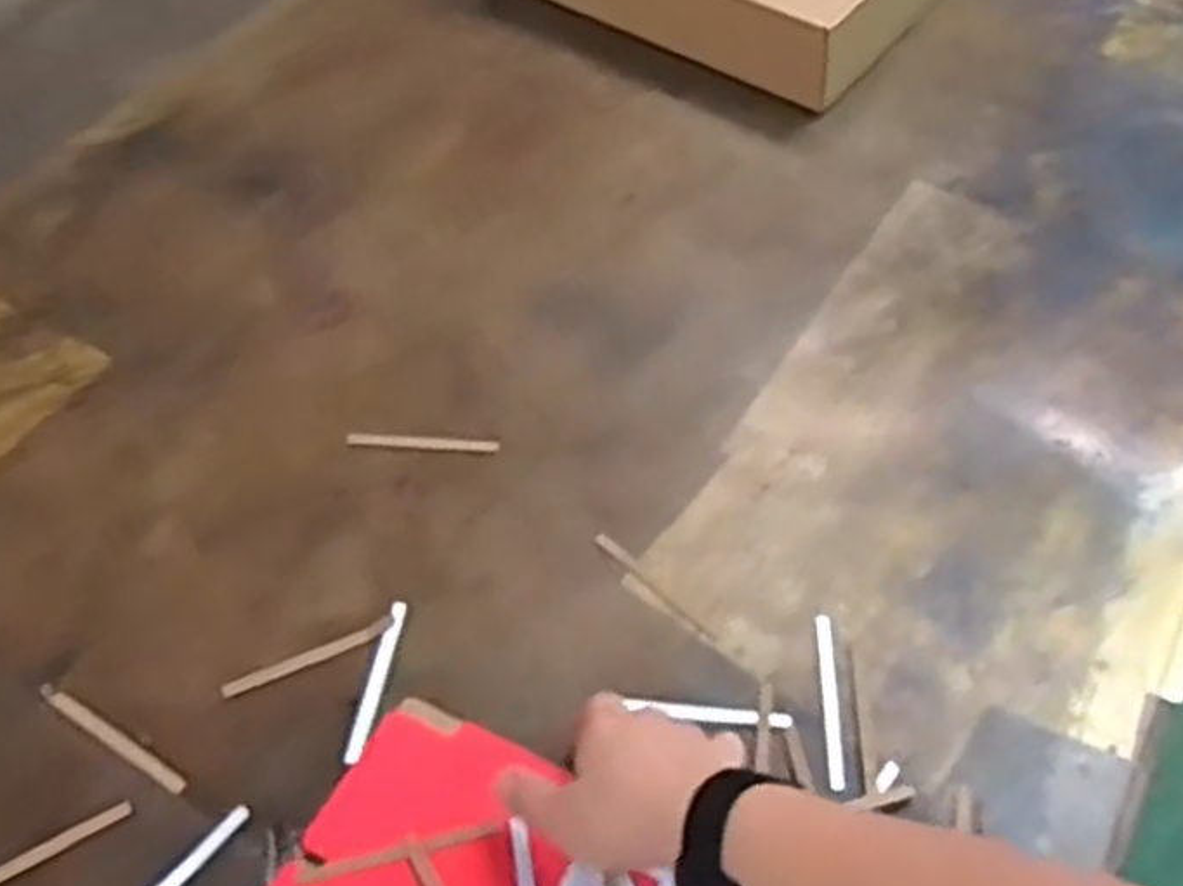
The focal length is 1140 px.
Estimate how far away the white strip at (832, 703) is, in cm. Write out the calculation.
Opposite edges: (822, 613), (840, 794)
Physical size: about 9.9 cm
Apparent size = sqrt((840 - 822)^2 + (794 - 613)^2) = 182 px
Depth = focal length * physical size / apparent size = 1140 * 9.9 / 182 = 62.0 cm
